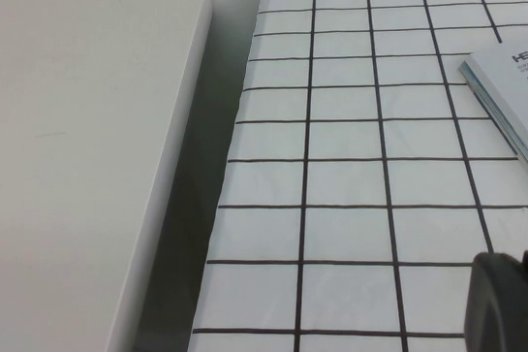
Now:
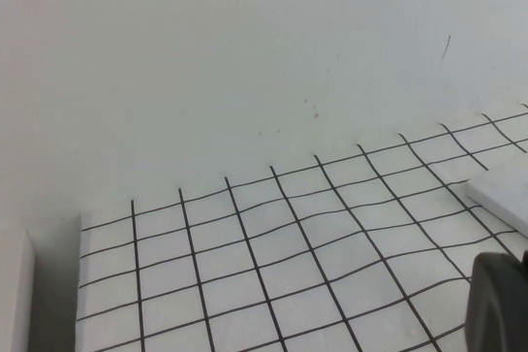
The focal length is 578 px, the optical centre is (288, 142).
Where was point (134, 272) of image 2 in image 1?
[308, 34]
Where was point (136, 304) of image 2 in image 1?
[306, 59]
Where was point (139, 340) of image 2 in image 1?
[305, 88]
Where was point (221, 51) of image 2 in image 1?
out of view
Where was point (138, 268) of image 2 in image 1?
[313, 31]
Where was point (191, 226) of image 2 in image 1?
[372, 8]
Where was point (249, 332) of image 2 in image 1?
[419, 105]
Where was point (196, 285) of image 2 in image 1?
[369, 57]
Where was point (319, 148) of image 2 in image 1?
out of view
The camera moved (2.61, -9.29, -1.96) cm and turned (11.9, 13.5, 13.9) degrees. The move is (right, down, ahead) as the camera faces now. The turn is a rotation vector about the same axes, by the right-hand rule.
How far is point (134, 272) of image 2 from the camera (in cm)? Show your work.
In image 1: (308, 34)
Lens distortion: small
With the camera's turn undone = (308, 34) rotated by (-11.9, -13.5, -13.9) degrees = (160, 169)
Shift in y = 169 - 272 = -103 px
Pixels from centre = 169 - 142 = 27 px
Depth = (focal length * move down - pixels from centre * move ahead) / shift = (578 * (-9.29) - 27 * (-1.96)) / (-103) = (-5369.62 - (-52.92)) / (-103) = -5316.7 / (-103) = 51.6 cm
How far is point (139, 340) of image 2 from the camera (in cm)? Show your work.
In image 1: (305, 88)
Lens distortion: small
With the camera's turn undone = (305, 88) rotated by (-11.9, -13.5, -13.9) degrees = (169, 222)
Shift in y = 222 - 340 = -118 px
Pixels from centre = 222 - 142 = 80 px
Depth = (focal length * move down - pixels from centre * move ahead) / shift = (578 * (-9.29) - 80 * (-1.96)) / (-118) = (-5369.62 - (-156.8)) / (-118) = -5212.82 / (-118) = 44.2 cm
